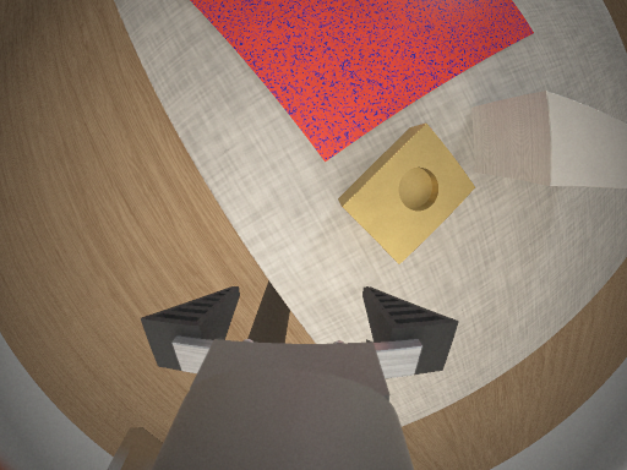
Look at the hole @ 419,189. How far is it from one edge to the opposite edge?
3 cm

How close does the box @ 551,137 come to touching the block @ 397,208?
3 cm

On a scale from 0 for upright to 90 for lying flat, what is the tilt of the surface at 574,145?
90°

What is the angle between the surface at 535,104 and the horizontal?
90°

